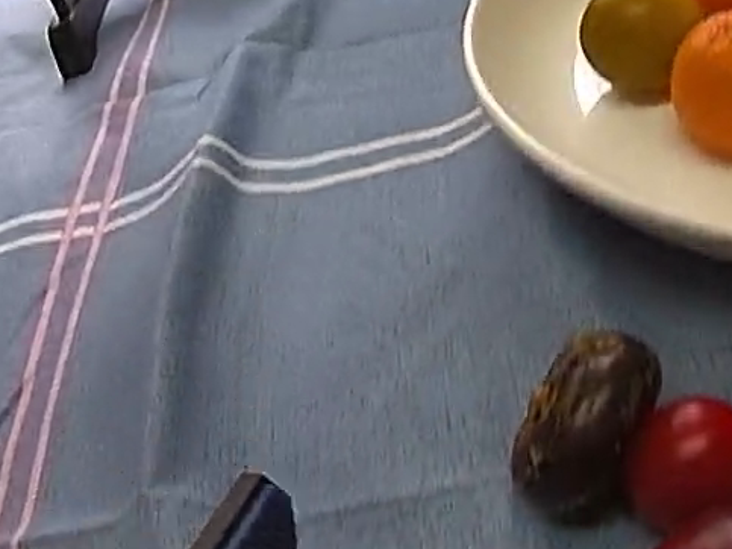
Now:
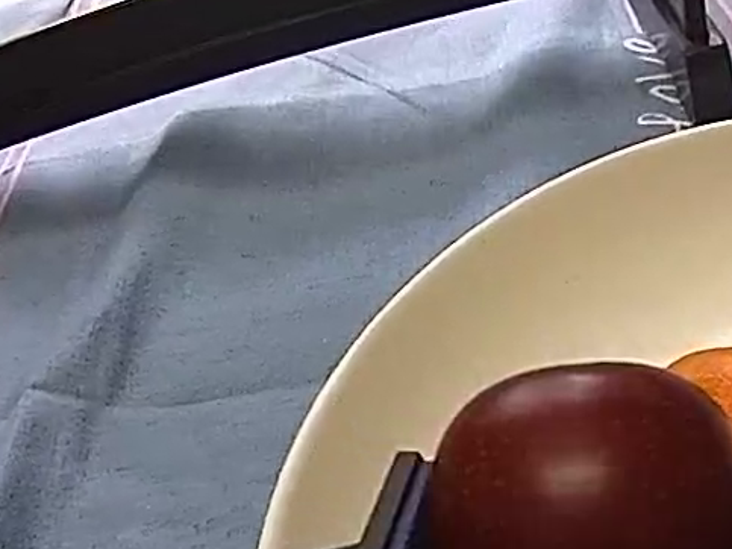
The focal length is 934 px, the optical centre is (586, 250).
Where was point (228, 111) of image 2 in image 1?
out of view
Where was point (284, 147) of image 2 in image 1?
out of view
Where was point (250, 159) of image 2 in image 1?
out of view
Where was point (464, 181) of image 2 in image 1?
out of view
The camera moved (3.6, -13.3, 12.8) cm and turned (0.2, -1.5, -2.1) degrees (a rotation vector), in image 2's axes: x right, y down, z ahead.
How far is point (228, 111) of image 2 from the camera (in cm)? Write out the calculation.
Match in image 1: out of view, so can't triangulate
Depth by eye ≈ 35.0 cm
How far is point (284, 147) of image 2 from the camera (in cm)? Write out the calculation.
Match in image 1: out of view, so can't triangulate
Depth by eye ≈ 33.3 cm
